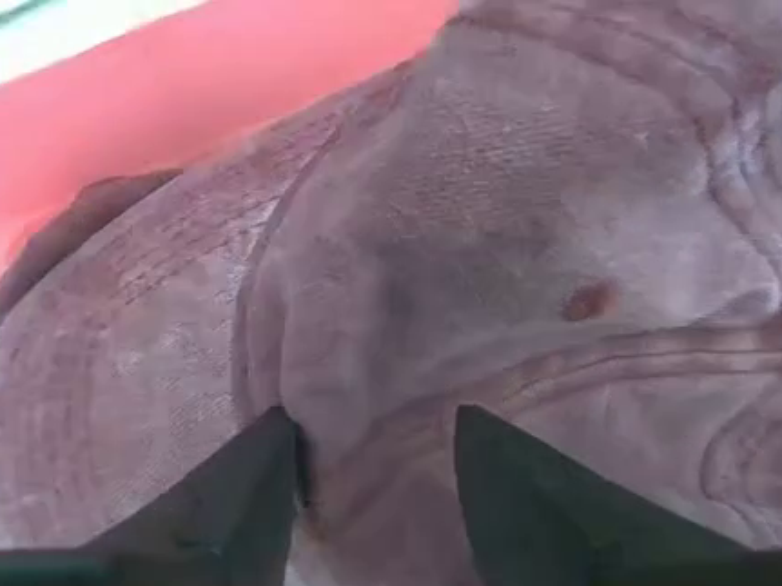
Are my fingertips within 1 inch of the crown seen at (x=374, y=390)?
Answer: Yep
